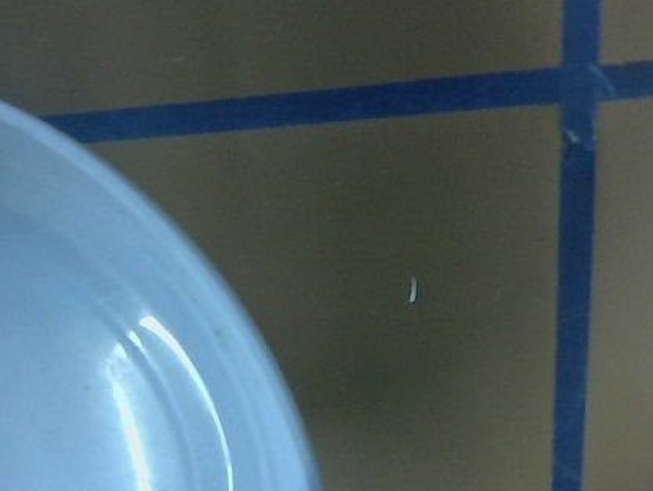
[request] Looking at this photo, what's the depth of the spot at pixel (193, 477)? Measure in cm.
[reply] 16.3
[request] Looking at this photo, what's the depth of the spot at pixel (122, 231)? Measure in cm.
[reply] 16.4
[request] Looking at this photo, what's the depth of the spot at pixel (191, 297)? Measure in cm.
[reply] 16.0
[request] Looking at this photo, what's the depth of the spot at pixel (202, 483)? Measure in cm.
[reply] 16.2
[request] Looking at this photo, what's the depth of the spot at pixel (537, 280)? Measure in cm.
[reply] 23.5
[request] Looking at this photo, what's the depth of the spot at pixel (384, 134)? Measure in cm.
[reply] 22.7
